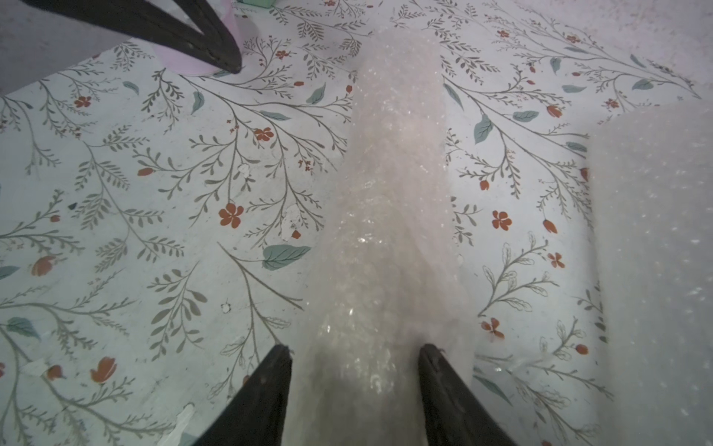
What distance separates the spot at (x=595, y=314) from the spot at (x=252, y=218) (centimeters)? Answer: 25.0
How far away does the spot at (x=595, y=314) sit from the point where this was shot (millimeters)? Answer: 172
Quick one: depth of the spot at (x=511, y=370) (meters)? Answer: 0.154
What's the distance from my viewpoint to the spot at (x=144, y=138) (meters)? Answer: 0.209
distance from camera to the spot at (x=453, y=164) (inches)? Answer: 8.6
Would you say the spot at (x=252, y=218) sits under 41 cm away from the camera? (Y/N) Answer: Y.
